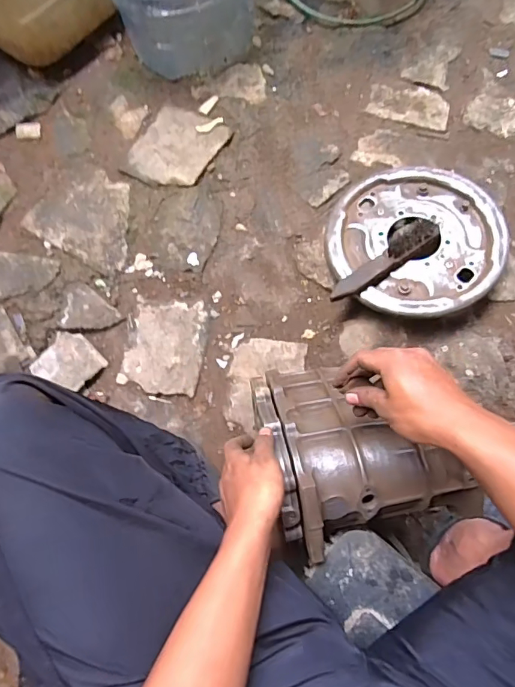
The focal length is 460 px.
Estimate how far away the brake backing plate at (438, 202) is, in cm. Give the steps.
Edges: (324, 242), (509, 242)
Real size ≈ 32.4 cm
Apparent size = 509 − 324 = 185 px
Depth = focal length × real size ÷ apparent size = 460 × 32.4 ÷ 185 = 80.6 cm
